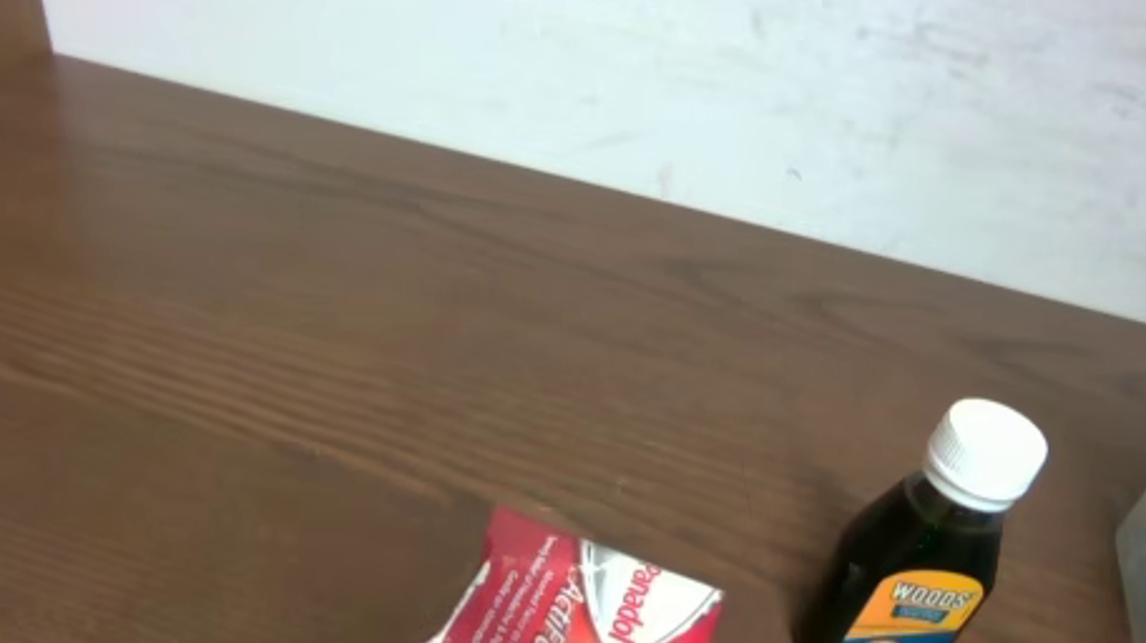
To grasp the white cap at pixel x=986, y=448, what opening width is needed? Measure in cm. It measures about 3.0cm.
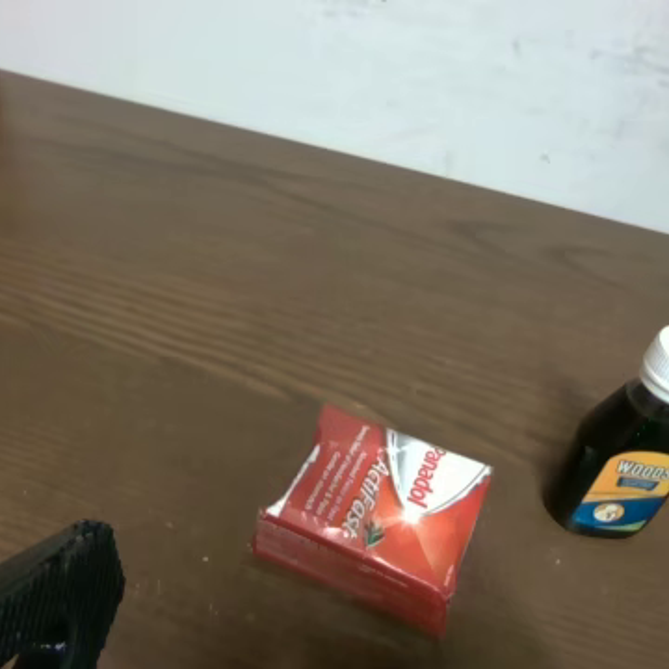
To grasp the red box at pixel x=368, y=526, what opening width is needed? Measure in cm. It measures about 7.5cm.
